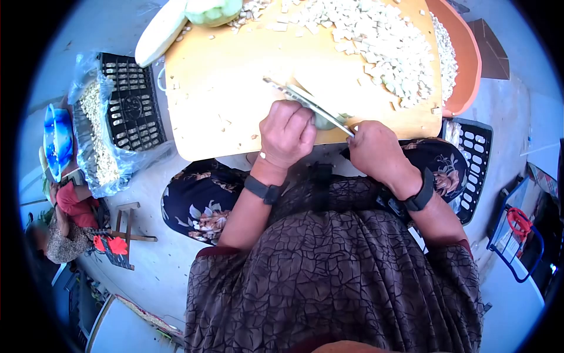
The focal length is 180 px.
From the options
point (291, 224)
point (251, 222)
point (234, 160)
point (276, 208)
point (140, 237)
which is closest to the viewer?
point (291, 224)

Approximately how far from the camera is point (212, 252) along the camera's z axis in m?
0.244

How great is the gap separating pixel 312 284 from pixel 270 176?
17.6 centimetres

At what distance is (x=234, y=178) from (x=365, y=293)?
1.121 feet

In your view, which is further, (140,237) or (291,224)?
(140,237)

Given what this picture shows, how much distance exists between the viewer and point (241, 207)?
0.972 ft

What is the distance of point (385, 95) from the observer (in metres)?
0.293

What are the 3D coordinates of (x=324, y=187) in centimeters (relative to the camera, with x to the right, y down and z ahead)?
(5.3, 1.4, 35.1)

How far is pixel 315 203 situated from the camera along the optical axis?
32.8 cm

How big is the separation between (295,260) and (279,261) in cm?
2.1

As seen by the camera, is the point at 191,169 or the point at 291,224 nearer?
the point at 291,224

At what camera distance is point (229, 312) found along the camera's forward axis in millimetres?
156

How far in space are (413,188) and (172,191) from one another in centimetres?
37.4

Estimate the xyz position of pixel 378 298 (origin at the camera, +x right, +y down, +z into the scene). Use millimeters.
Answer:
(85, 123, 145)

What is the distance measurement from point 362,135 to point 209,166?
357 mm

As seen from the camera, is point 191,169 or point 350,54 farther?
point 191,169

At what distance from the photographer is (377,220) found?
9.48 inches

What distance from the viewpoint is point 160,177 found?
2.202 ft

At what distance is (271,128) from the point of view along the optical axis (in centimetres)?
24.4

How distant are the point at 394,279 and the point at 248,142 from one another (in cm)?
31.7

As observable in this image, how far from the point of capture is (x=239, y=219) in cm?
28.7

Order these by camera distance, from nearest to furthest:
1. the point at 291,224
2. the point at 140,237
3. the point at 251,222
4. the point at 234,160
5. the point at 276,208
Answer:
the point at 291,224
the point at 251,222
the point at 276,208
the point at 234,160
the point at 140,237

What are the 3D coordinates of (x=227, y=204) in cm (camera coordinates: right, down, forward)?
(-13.2, 4.5, 32.3)
